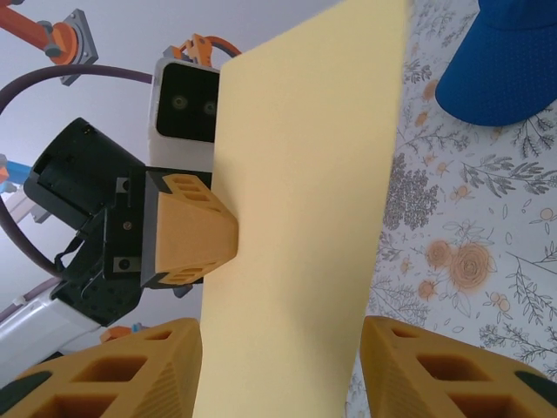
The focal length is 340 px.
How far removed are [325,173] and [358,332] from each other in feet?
0.158

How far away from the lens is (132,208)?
0.192 metres

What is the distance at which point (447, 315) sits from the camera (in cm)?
31.9

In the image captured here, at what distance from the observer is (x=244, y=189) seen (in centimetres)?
14.2

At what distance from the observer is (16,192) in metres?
0.503

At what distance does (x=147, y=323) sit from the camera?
72.6 centimetres

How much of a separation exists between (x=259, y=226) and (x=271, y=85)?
0.053 meters

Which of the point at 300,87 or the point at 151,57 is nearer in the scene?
the point at 300,87

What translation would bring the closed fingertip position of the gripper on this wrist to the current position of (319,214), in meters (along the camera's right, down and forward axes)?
(0.012, -0.032, 0.016)

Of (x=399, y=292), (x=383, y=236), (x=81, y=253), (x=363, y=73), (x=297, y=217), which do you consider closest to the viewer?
(x=363, y=73)

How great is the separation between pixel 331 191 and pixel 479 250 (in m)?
0.263

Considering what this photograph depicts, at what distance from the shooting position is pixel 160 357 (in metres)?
0.069

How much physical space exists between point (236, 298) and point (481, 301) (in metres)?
0.244

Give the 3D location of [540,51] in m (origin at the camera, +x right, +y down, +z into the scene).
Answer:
(0.210, -0.126, 0.274)

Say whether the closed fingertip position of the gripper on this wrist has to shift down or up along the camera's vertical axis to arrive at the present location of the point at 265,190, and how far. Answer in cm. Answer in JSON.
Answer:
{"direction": "up", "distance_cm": 4.1}

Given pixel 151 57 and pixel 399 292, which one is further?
pixel 151 57

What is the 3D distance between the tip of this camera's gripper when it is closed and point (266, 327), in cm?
3.7

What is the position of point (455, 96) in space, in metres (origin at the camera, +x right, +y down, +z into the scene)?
(0.179, -0.114, 0.346)

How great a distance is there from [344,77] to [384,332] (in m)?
0.071

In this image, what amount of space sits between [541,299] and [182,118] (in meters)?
0.276

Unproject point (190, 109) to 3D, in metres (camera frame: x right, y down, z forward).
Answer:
(-0.051, -0.056, 0.194)

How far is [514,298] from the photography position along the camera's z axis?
0.265 metres

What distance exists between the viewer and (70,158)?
0.237m

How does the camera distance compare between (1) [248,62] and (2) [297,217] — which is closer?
(2) [297,217]

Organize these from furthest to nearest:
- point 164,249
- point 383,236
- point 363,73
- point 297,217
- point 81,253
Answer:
point 383,236, point 81,253, point 164,249, point 297,217, point 363,73

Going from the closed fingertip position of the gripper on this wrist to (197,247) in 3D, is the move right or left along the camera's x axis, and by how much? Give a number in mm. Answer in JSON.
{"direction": "left", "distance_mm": 33}

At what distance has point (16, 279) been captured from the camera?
1.993 feet
